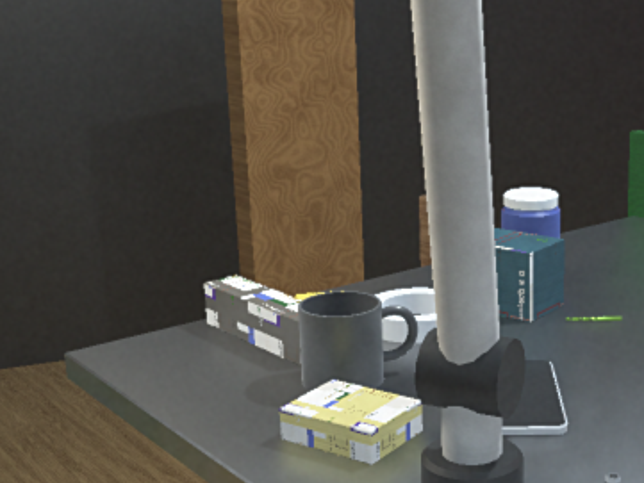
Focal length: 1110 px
### In three-dimensional space, how far apart are the box at pixel (255, 316) and the mug at pixel (346, 339) in meters? Digits only.
0.170

### Which is closer to where the photo was taken from, the mug at pixel (346, 339) or pixel (439, 448)?
pixel (439, 448)

### Depth of the box at pixel (255, 316) from the viewer in meters? Digits only.
1.156

### How far does pixel (282, 346) lie from the point of view of this shot in meters? Digits only.
1.124

### Identify whichever of pixel (427, 75) and pixel (239, 309) lies farther from the camera.
pixel (239, 309)

### Seen from the camera, which is farther off, pixel (336, 362) or pixel (512, 212)?
pixel (512, 212)

